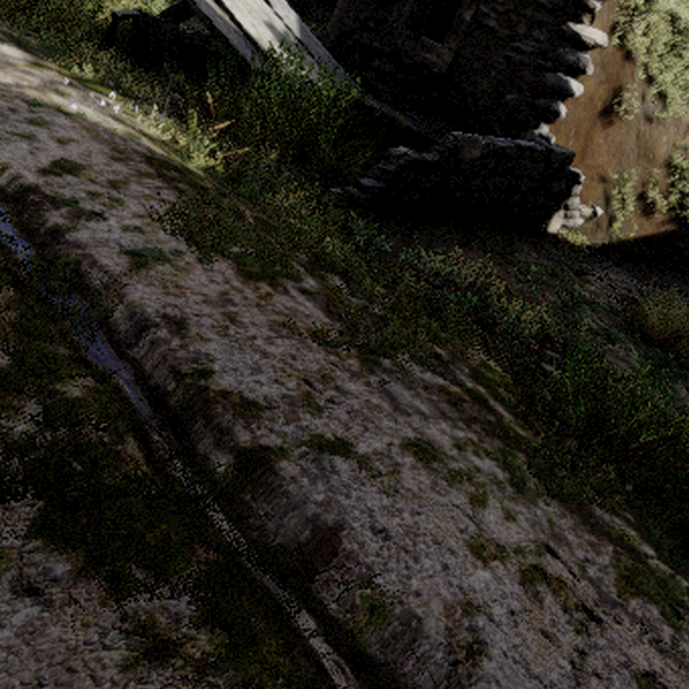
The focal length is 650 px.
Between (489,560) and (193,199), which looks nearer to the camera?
(489,560)

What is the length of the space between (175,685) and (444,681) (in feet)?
2.66

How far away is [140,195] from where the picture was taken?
377 cm

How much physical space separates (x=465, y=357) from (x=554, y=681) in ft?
6.43

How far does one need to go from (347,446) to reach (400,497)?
292 mm

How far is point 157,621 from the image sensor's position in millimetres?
1723

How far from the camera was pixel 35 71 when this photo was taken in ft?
15.7

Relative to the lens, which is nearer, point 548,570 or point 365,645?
point 365,645

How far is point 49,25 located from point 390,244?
391cm

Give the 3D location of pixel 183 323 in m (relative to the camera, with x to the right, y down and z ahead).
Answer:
(-0.73, -0.10, 2.90)

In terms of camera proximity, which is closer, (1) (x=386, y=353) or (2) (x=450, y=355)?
(1) (x=386, y=353)

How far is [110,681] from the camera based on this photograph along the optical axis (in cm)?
154

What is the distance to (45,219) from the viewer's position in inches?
121

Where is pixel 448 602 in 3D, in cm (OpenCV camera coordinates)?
(34, 86, 220)

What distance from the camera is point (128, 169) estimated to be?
4004 millimetres

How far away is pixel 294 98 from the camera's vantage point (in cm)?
622

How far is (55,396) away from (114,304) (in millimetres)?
682

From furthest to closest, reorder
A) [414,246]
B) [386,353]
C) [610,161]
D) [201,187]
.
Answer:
[610,161]
[414,246]
[201,187]
[386,353]

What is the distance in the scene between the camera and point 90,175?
12.3ft

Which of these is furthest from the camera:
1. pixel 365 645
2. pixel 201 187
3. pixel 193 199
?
pixel 201 187

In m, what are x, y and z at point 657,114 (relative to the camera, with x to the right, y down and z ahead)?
(3.82, -2.84, 8.06)

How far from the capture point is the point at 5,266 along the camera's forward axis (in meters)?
2.73

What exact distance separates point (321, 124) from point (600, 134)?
3.64 meters
